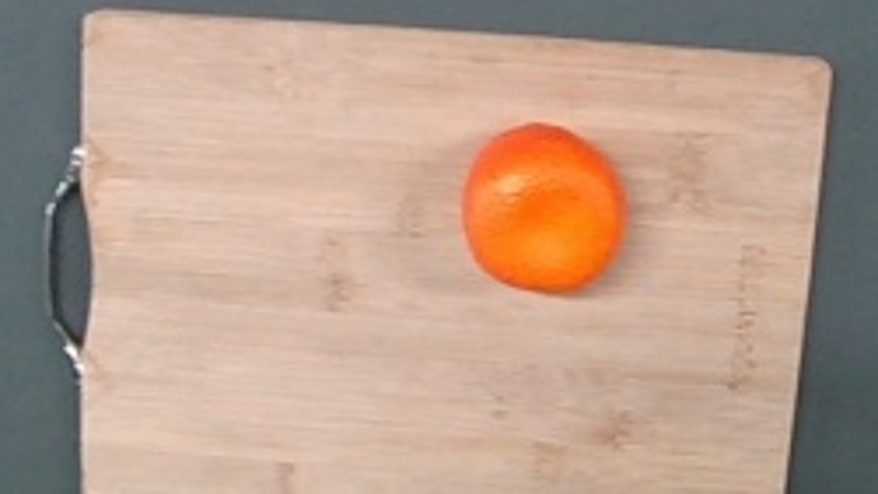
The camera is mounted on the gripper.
(1) If someone subtracted the length of the orange located at (540,201) from the length of the wooden cutting board located at (306,366) and got a positive number, did they make an error?
Solution: no
(2) A tally swapped the sizes of the two items. Which item, the wooden cutting board located at (306,366) or the orange located at (540,201), did it record as the large one?
Solution: the orange
